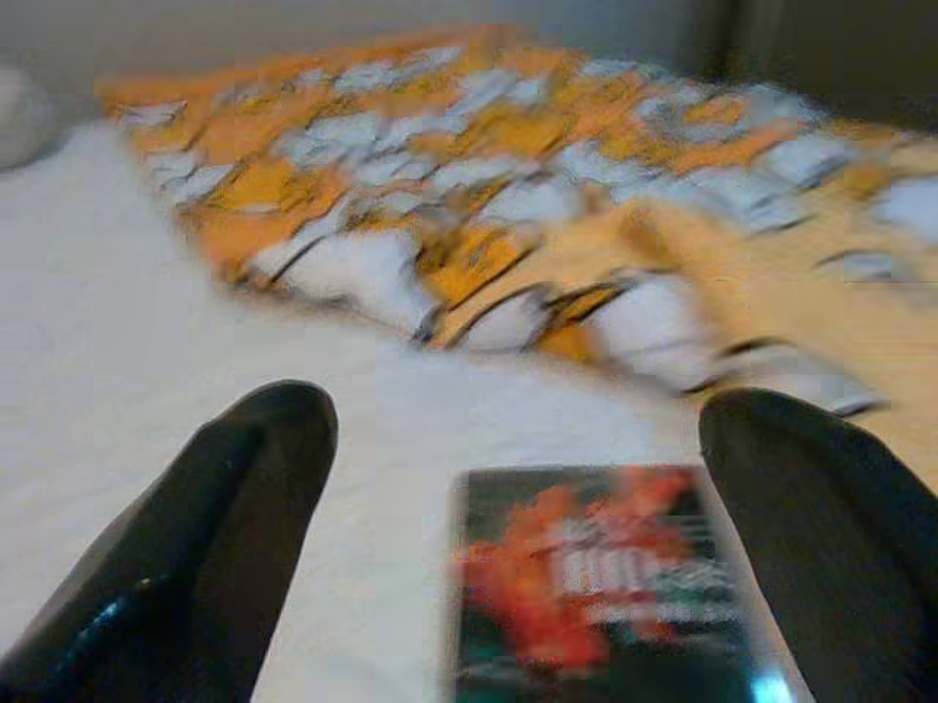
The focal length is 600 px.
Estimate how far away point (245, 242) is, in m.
0.536
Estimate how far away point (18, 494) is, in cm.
35.6
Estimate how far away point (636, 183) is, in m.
0.616
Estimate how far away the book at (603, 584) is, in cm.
29.0
